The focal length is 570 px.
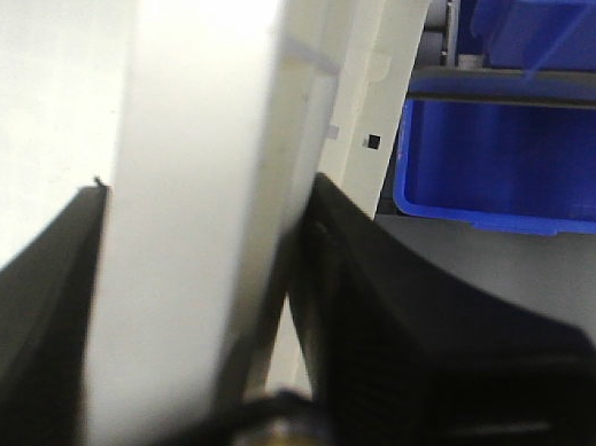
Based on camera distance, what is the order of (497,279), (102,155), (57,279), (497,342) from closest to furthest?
(497,342) < (57,279) < (102,155) < (497,279)

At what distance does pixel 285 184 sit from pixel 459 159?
3.251 feet

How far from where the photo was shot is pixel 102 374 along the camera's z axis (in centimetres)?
7.8

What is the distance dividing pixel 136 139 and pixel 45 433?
0.040m

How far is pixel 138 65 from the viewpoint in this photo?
73mm

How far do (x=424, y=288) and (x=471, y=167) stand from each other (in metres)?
1.007

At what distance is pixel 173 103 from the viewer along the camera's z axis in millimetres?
73

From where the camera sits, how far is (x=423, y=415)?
61mm

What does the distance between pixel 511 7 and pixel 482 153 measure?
0.799 metres

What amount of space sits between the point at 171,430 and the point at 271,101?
0.150 feet

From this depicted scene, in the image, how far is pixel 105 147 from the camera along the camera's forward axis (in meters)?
0.304

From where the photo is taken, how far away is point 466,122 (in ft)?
3.356

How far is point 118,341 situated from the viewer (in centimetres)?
7.8

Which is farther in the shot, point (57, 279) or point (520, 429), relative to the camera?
point (57, 279)

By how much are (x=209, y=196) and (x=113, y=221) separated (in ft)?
0.045

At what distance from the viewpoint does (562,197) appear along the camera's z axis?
1.032 metres

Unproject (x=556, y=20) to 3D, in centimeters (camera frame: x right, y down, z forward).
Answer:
(13.1, -10.3, 28.2)

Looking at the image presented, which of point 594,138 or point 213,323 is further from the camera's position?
point 594,138

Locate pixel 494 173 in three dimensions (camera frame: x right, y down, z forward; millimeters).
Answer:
(361, -91, 1036)

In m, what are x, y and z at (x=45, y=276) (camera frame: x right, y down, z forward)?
(-0.037, 0.008, 0.086)

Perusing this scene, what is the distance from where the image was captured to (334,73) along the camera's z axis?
0.105 meters

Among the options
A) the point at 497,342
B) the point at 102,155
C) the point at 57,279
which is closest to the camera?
the point at 497,342
